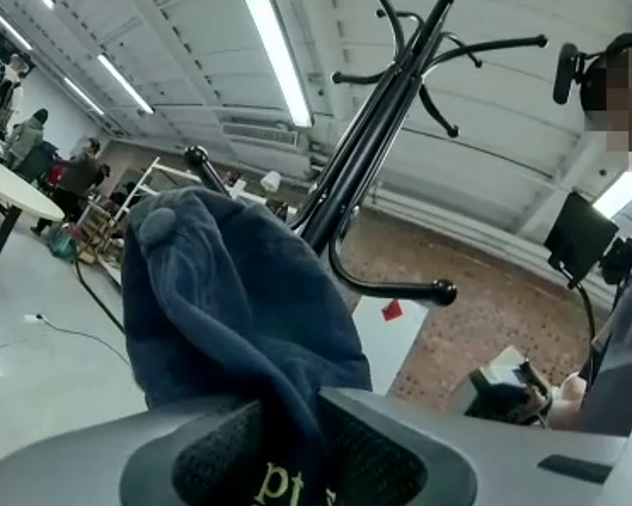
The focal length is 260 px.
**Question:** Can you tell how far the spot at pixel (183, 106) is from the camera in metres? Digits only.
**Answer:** 3.20

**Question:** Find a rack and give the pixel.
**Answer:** (387, 113)

